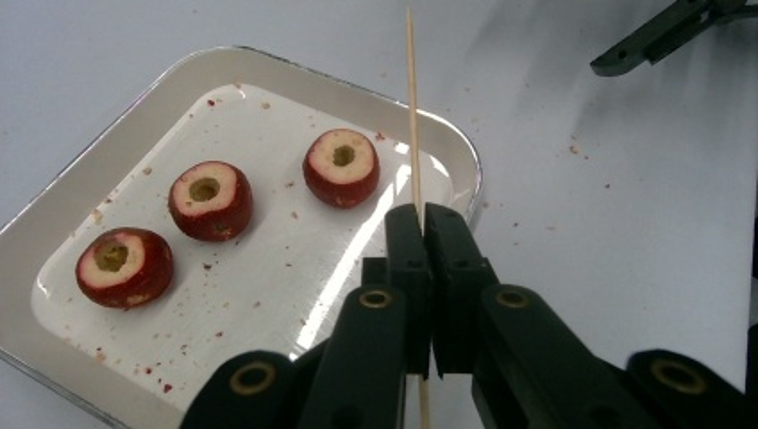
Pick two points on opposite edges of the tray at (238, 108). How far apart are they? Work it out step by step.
True size ≈ 15.2 cm
Edges: (57, 389), (362, 90)
Apparent size = √((362 − 57)² + (389 − 90)²) = 427 px
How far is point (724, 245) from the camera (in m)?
0.162
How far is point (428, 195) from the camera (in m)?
0.168
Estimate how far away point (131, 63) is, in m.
0.205
